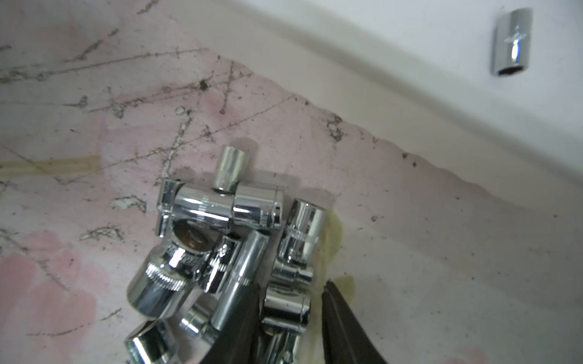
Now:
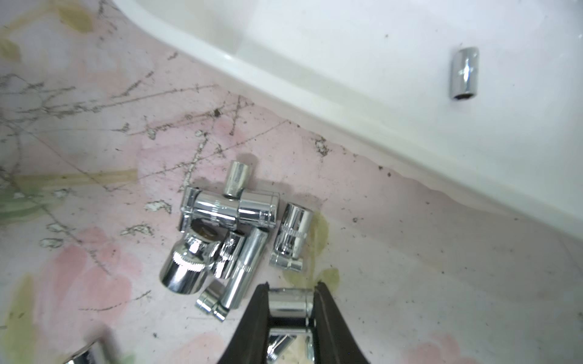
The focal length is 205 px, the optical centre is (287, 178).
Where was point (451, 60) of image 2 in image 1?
[495, 26]
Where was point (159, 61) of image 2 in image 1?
[126, 15]
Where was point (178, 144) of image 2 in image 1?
[153, 124]
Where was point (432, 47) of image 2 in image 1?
[470, 9]
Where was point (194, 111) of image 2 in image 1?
[174, 82]
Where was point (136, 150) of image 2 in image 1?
[97, 132]
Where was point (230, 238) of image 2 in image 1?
[223, 244]
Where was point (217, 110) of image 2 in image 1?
[203, 82]
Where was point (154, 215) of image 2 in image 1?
[123, 214]
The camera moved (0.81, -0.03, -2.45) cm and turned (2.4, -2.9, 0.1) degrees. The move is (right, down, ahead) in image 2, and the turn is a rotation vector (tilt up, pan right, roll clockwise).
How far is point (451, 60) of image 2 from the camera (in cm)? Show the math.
Same point in image 1: (495, 26)
Lens distortion: small, but non-square pixels can throw off triangulation
Depth by eye ≈ 12.7 cm
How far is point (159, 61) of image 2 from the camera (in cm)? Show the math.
Same point in image 1: (126, 15)
Lens distortion: small, but non-square pixels can throw off triangulation
Depth by eye ≈ 13.6 cm
